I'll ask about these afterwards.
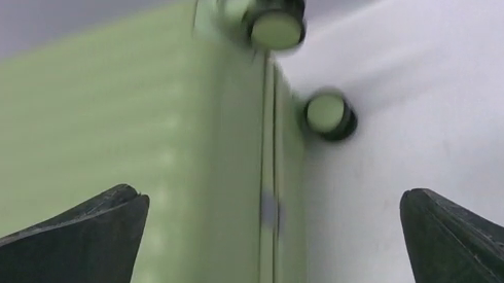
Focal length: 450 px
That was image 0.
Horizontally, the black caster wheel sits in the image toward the right.
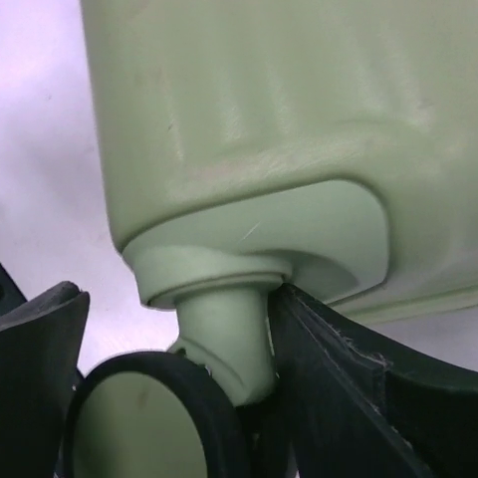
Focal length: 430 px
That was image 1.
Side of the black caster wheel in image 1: left.
